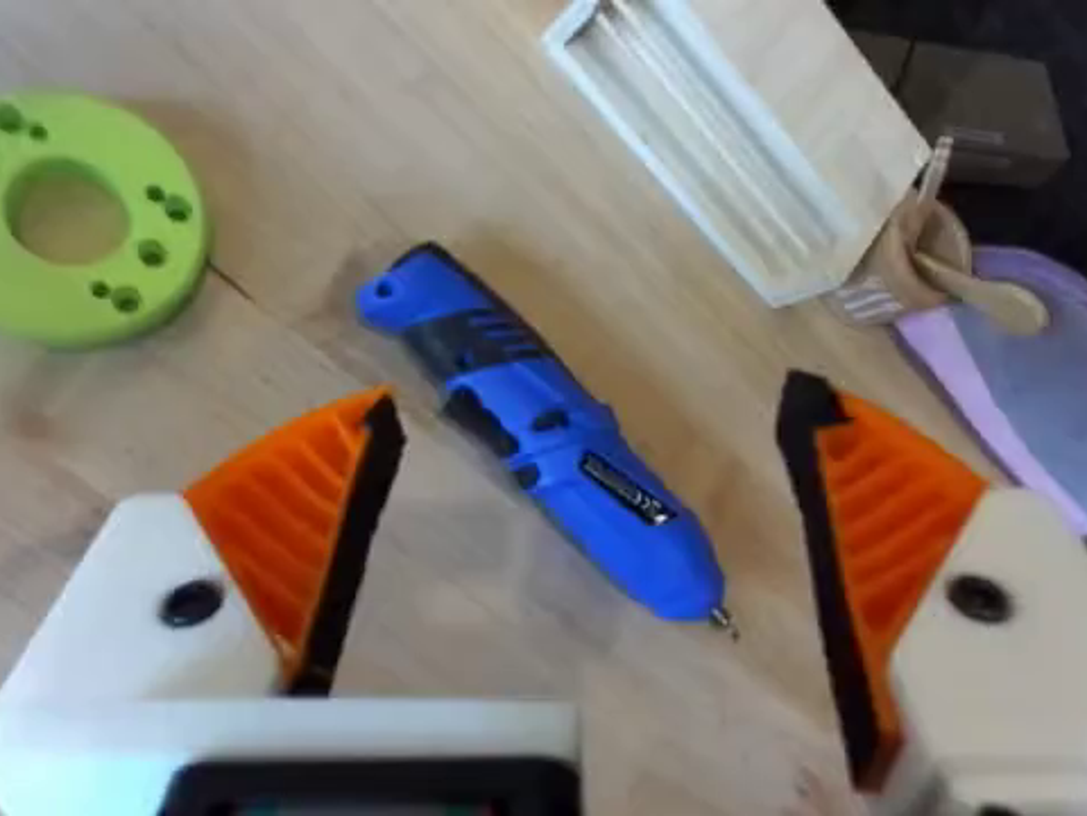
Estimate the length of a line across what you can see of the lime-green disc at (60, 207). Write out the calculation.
True span ≈ 9.3 cm
Endpoints: (60, 94), (60, 345)
Apparent span = 345 − 94 = 251 px
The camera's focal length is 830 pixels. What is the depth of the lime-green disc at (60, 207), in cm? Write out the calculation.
Distance = focal length × true span ÷ apparent span = 830 × 9.3 ÷ 251 = 30.8 cm
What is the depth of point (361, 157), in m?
0.38
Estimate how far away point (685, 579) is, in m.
0.36
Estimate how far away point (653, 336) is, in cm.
43.1
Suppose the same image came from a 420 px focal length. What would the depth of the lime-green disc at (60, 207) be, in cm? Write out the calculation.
Distance = focal length × true span ÷ apparent span = 420 × 9.3 ÷ 251 = 15.6 cm
